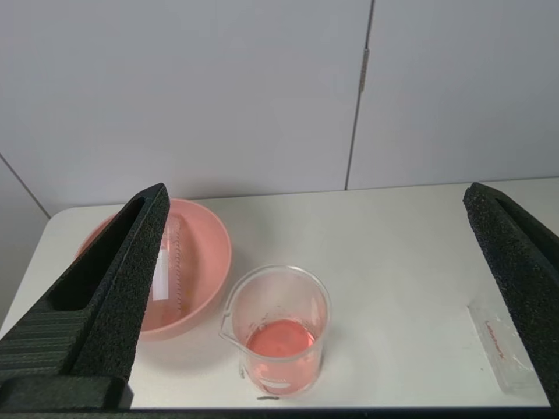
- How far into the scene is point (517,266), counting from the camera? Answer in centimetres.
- Approximately 9.0 centimetres.
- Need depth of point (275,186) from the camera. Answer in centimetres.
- Approximately 49.5 centimetres.
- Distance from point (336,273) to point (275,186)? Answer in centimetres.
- Approximately 14.1 centimetres.
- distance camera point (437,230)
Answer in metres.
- Approximately 0.459 metres.
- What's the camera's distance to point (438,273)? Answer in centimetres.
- Approximately 42.1 centimetres.
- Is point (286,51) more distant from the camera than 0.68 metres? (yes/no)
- No.
